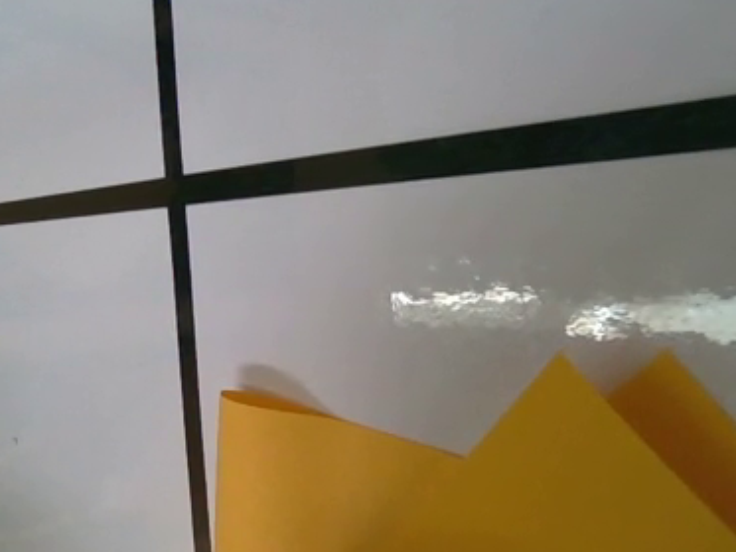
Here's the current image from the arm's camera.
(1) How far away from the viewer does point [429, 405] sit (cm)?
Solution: 8.2 centimeters
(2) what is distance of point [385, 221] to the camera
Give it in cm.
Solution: 8.4 centimeters
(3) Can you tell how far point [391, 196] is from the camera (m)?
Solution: 0.083 meters
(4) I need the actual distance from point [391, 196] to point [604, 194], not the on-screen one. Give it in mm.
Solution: 23 millimeters
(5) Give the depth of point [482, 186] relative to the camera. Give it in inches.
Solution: 3.0 inches
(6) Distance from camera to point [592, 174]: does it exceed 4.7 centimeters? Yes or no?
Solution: Yes
